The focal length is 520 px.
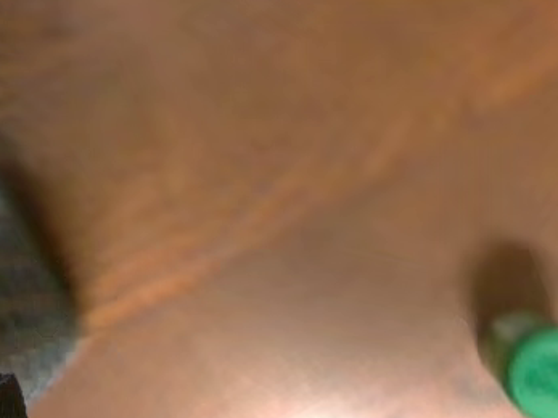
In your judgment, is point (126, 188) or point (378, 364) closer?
point (378, 364)

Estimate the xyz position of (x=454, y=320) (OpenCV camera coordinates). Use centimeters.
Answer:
(14.6, 9.3, 42.1)

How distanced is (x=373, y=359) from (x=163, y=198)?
8.99 inches

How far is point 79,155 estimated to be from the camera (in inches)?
18.94

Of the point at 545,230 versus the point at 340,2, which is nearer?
the point at 545,230

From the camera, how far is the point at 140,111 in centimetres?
47.4

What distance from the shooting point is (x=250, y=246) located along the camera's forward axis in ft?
1.482

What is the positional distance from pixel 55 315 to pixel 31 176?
0.443ft

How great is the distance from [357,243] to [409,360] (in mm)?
107

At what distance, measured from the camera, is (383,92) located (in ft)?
1.444

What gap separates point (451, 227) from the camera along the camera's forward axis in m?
0.425

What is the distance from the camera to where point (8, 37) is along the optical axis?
498 millimetres

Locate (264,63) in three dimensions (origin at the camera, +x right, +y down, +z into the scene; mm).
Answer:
(-11, -126, 458)

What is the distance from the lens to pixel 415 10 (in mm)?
439

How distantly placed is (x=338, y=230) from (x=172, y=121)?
17.4 centimetres

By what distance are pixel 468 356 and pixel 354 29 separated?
0.956ft

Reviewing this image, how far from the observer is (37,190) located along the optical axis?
1.594 feet

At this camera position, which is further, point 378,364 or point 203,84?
point 203,84

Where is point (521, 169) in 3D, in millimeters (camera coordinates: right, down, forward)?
(201, -33, 418)

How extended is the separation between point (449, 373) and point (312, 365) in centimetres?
11.4

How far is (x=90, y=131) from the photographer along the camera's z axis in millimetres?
481
